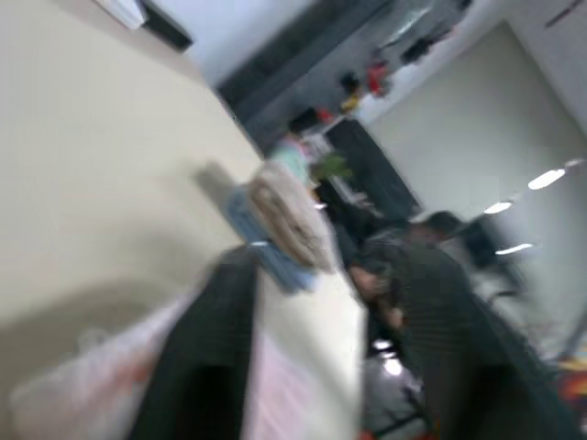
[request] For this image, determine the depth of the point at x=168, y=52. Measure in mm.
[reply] 712
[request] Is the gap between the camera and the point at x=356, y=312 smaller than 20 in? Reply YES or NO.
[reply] NO.
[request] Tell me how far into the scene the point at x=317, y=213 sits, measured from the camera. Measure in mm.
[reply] 538
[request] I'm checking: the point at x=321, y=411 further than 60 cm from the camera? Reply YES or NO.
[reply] NO.
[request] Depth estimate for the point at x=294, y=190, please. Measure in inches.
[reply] 19.6
